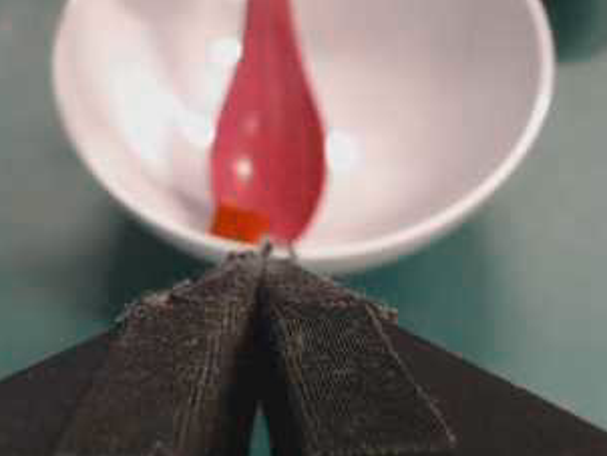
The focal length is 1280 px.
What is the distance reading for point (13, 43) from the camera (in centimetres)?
45.9

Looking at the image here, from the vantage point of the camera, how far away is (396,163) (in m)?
0.410

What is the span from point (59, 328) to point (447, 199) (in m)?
0.121

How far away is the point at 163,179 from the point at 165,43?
0.050 m

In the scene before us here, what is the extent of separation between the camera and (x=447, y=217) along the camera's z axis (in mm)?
331

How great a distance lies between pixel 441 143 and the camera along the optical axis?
39.8cm

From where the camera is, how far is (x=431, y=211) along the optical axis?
36.9 cm

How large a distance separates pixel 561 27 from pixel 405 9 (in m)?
0.078

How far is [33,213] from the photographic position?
16.11 inches

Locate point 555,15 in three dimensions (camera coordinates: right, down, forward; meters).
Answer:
(0.092, -0.078, 0.474)

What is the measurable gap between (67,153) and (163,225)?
0.109m

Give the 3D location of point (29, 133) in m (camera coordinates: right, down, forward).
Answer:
(-0.093, -0.032, 0.431)

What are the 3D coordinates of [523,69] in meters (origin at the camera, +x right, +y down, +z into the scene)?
(0.063, -0.046, 0.373)

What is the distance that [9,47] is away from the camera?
0.457 m

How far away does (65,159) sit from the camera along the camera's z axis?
0.425 meters

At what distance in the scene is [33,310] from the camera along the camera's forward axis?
1.265 ft

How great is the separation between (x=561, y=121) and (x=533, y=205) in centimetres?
4.0

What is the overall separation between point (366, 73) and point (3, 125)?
12.5cm
